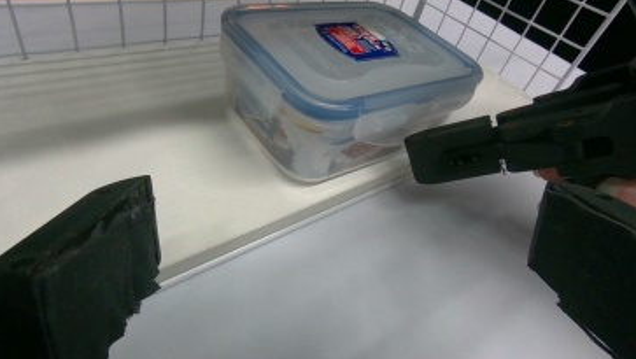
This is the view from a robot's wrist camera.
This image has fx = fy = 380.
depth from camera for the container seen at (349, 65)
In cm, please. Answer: 17.8
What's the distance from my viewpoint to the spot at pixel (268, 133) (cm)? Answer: 18.5
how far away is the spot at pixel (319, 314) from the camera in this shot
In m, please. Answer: 0.157
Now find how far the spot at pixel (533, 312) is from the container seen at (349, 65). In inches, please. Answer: 5.8
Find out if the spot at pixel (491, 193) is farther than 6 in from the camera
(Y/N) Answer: Y.
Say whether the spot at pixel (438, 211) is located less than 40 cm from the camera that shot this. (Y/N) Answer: Y.
